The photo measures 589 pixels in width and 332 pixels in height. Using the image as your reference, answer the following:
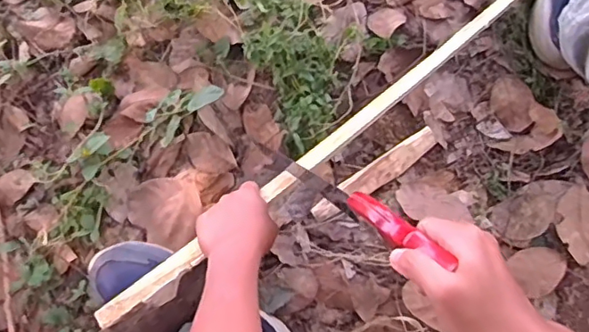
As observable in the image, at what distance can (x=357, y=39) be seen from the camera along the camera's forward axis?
2.759 ft

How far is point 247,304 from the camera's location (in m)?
0.51

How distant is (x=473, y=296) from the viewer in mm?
375

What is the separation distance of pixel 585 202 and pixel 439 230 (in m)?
0.42

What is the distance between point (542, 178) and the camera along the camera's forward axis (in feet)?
2.46

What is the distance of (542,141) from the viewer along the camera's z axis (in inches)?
29.80

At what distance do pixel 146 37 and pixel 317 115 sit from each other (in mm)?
331

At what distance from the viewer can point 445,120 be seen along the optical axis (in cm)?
80.8

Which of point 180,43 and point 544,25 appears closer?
point 544,25

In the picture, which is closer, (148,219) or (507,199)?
(507,199)

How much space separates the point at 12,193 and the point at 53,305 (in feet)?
0.64

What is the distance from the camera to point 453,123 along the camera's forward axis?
805 mm

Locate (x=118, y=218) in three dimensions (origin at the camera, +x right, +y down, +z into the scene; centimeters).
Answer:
(-26.4, 7.8, 85.2)

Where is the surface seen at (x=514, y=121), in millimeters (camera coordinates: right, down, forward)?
(326, -65, 780)

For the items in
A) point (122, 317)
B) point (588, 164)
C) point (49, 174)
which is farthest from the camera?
point (49, 174)

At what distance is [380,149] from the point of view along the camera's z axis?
826 mm

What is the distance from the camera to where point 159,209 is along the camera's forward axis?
0.84 m

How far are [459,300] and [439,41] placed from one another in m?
0.55

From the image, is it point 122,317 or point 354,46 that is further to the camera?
point 354,46

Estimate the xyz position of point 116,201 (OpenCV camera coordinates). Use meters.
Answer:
(-0.268, 0.052, 0.856)

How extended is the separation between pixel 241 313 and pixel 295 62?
1.379 ft

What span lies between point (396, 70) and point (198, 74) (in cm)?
30.9

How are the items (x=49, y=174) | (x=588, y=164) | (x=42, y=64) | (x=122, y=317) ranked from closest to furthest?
(x=122, y=317), (x=588, y=164), (x=49, y=174), (x=42, y=64)
